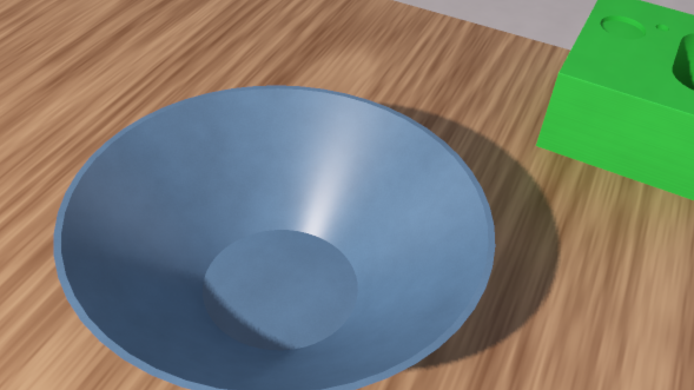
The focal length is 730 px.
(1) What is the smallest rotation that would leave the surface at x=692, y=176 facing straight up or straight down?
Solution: 90°
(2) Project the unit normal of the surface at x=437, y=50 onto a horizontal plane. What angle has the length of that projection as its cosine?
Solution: 90°
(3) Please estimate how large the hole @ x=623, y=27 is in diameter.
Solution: 4 centimeters
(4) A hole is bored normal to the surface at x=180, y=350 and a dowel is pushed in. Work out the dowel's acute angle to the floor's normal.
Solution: 44°
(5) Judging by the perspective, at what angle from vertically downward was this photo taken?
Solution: 47°
